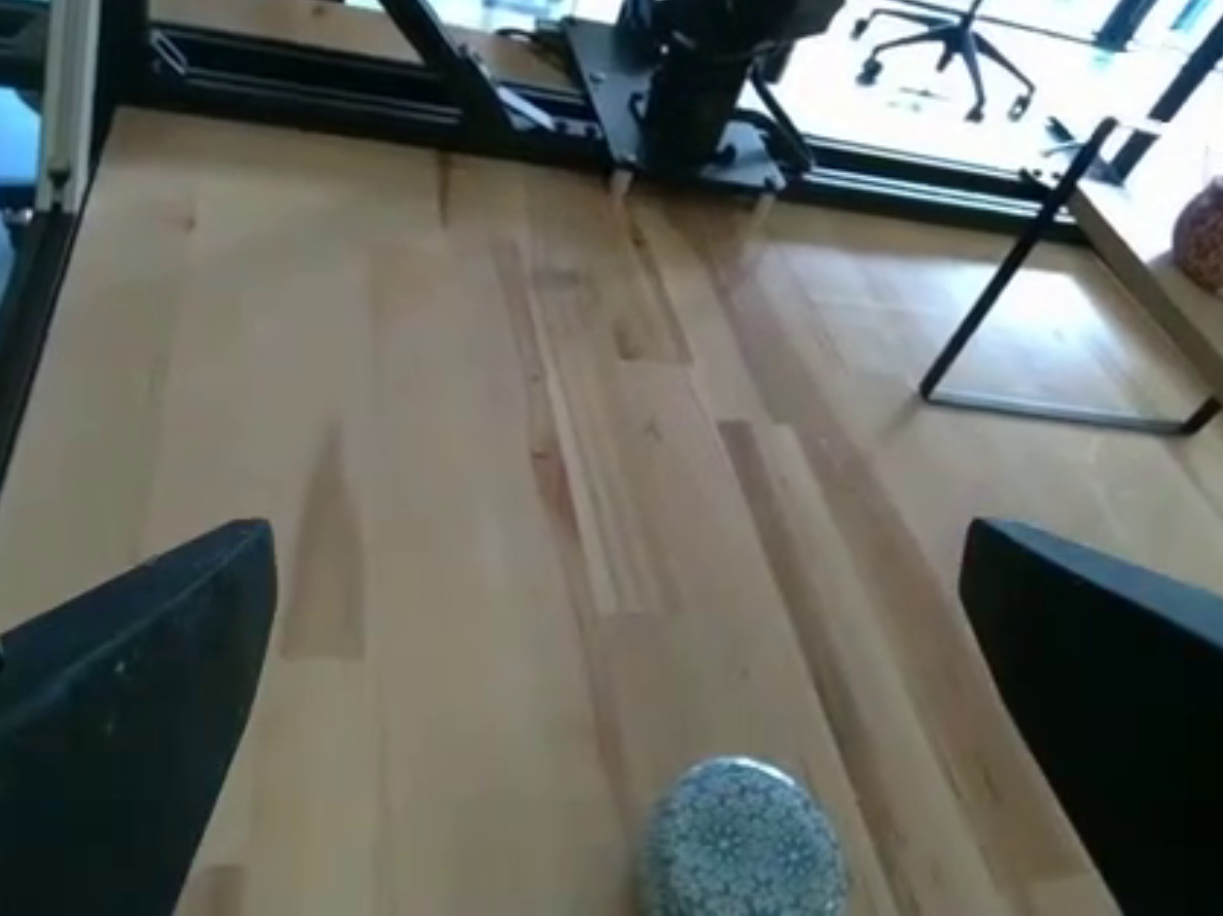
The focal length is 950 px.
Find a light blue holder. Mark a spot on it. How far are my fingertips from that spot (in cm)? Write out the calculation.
Where the fingertips would meet: at (640, 554), depth ≈ 10.9 cm
Light blue holder: at (748, 838), depth ≈ 29.2 cm
Forward = object depth - fingertip depth = 29.2 - 10.9 = 18.3 cm
Right of the fingertips ≈ 5.2 cm
Down from the fingertips ≈ 12.0 cm
Distance = √(forward² + right² + down²) = √(18.3² + 5.2² + 12.0²) = 22.5 cm
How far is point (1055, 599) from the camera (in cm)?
9.1
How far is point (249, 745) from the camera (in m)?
0.313
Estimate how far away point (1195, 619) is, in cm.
7.8
